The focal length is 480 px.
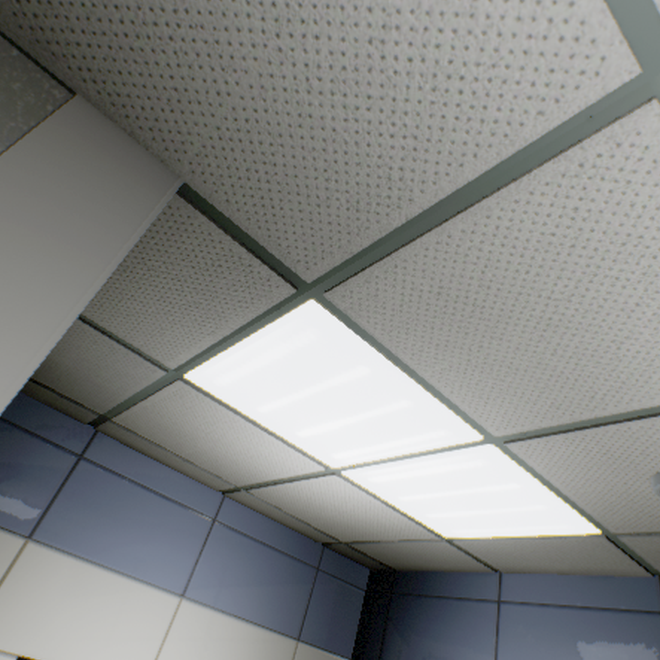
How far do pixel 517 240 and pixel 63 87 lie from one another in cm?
115

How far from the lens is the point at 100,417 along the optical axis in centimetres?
296

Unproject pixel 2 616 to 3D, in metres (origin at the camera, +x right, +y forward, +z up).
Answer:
(-1.70, 2.56, -1.49)

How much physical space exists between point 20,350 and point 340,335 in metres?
0.94

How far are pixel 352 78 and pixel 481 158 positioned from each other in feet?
1.03

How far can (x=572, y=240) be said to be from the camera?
109cm

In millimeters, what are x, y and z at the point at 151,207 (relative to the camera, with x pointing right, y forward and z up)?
(-435, 1198, 299)

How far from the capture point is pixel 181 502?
3.31 metres

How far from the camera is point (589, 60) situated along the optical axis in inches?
32.0

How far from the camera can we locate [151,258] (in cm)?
159

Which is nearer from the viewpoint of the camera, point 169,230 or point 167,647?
point 169,230

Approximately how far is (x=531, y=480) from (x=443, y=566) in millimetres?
1793

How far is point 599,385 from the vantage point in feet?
4.75

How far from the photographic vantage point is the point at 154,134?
120 centimetres

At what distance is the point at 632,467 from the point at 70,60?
2166mm

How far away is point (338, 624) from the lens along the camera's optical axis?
3770 mm

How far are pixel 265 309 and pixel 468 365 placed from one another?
2.31 feet

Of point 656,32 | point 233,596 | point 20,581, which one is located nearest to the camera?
point 656,32

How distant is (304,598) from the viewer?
12.0 feet

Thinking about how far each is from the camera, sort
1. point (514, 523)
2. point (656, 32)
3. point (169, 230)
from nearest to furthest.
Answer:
point (656, 32)
point (169, 230)
point (514, 523)

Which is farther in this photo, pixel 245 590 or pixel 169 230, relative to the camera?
pixel 245 590

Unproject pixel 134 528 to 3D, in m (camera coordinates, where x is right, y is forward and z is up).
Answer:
(-1.23, 3.08, -1.26)
